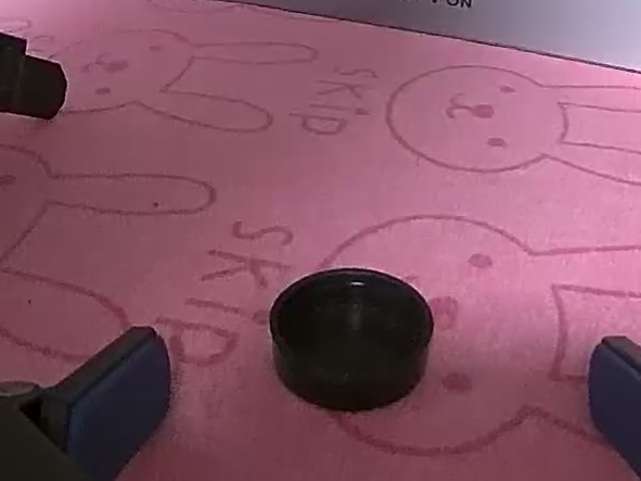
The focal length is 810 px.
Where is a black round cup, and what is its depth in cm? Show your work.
Position in the image: (350, 332)
Endpoints: (272, 339), (430, 339)
Size in the image = 430 - 272 = 158 px
Actual size: about 3.2 cm
Distance = focal length * actual size / size in the image = 810 * 3.2 / 158 = 16.4 cm
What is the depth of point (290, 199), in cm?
22.2
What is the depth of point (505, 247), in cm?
20.6
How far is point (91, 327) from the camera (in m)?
0.171
